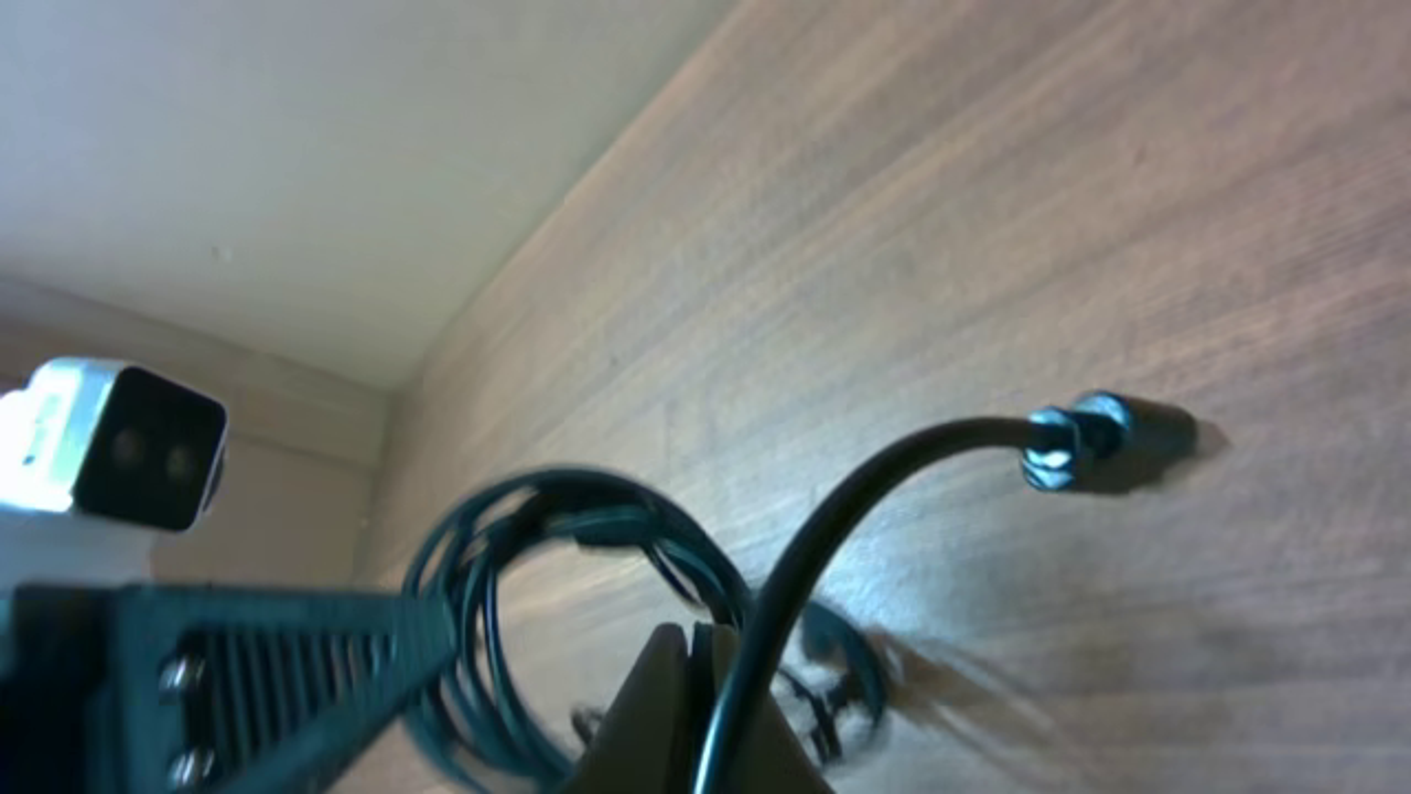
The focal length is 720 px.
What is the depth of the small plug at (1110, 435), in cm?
21.8
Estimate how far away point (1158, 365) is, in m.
0.21
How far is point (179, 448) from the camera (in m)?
0.20
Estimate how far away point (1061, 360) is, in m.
0.24
